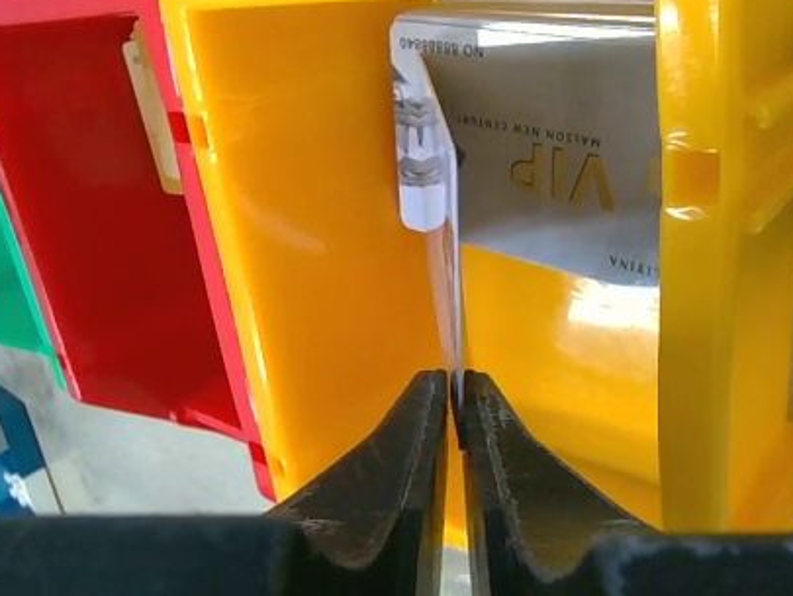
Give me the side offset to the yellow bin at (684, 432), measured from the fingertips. right by 0.037 m
